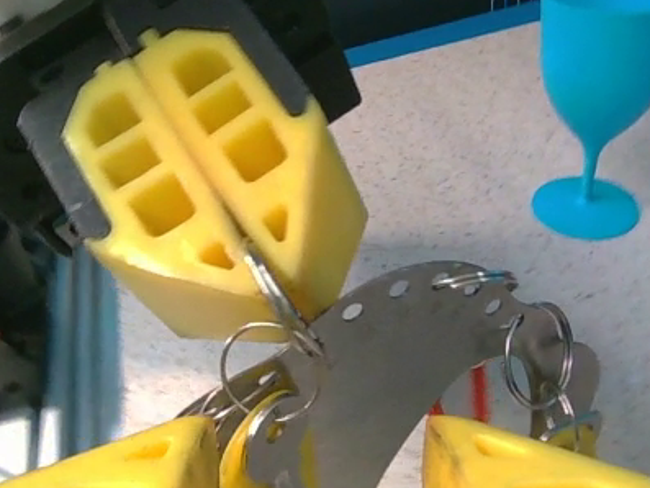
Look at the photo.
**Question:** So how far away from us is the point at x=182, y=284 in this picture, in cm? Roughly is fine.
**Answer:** Approx. 11 cm

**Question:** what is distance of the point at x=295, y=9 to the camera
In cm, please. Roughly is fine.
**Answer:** Approx. 16 cm

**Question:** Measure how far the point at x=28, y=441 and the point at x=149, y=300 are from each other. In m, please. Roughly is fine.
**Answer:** Approx. 0.31 m

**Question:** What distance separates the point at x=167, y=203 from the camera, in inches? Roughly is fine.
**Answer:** Approx. 5 in

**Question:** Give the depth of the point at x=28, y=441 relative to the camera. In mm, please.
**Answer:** Approx. 378 mm

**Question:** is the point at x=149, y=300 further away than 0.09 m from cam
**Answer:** Yes

